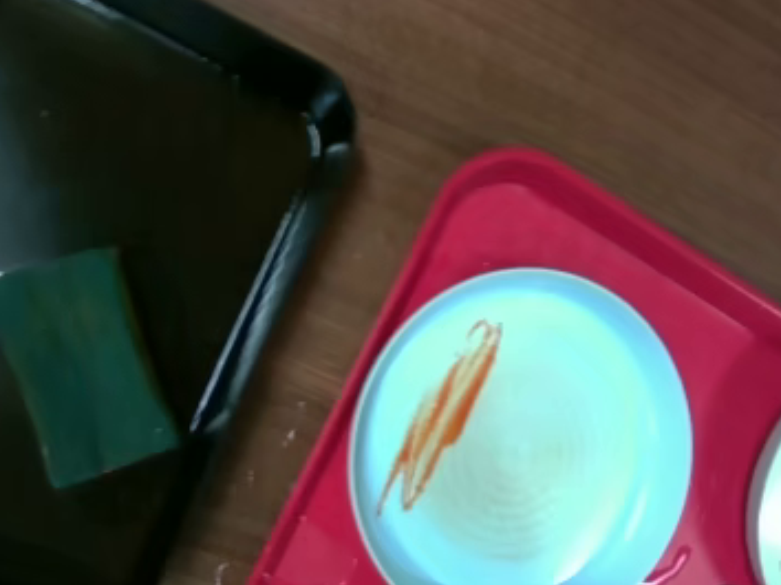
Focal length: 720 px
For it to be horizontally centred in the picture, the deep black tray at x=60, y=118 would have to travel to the right.
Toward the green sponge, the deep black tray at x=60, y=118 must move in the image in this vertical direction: down.
